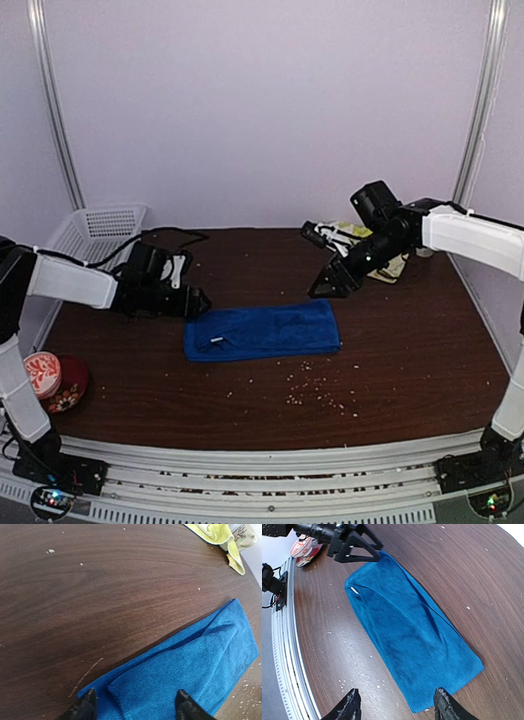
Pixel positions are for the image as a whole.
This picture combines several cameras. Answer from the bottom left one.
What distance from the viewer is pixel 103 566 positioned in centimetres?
17.2

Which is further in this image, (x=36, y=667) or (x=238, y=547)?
(x=238, y=547)

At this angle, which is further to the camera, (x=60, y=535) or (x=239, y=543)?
(x=239, y=543)

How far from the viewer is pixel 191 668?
0.148m

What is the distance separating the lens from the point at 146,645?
6.27 inches

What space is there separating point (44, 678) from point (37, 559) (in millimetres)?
154

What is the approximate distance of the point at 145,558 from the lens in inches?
8.02

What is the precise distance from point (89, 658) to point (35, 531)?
0.229 m

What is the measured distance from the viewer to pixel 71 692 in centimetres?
11.7

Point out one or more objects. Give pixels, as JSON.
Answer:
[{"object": "small cup", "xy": [244, 536]}]

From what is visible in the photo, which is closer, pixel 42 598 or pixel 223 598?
pixel 42 598

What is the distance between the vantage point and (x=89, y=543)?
177mm

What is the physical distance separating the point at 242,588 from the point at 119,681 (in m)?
0.428

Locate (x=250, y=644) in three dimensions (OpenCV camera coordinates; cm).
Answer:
(25.6, 4.1, 22.7)

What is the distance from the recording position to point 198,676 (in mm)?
145

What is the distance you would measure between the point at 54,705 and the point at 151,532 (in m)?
0.324

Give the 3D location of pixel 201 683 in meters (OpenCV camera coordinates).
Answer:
(0.080, 0.069, 0.143)

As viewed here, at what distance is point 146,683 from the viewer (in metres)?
0.134
